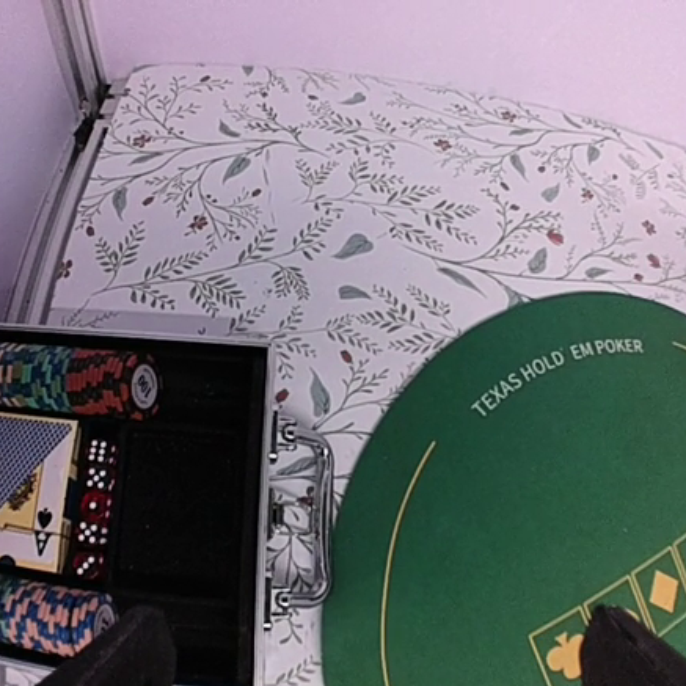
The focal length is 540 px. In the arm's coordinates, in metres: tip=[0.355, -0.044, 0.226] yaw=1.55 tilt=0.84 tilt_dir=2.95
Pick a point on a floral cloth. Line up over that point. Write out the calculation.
Floral cloth: at (339, 218)
Where the gripper would land: (308, 597)
Offset right in the image ≈ 0.012 m
Offset up in the image ≈ 0.265 m
Image right, in the arm's axes = (cos(yaw), sin(yaw)) = (cos(1.55), sin(1.55)) = (0.021, 1.000)
Image up, in the arm's axes = (-sin(yaw), cos(yaw)) = (-1.000, 0.021)
Move = offset right * image right + offset up * image up = 0.012 * (0.021, 1.000) + 0.265 * (-1.000, 0.021) = (-0.265, 0.018) m
Target = tip + move = (0.355, -0.044) + (-0.265, 0.018) = (0.090, -0.026) m
Length of the move = sqrt((-0.265)^2 + 0.018^2) = 0.266 m
Already lined up (within 0.02 m)? 0.266 >= 0.02, so no
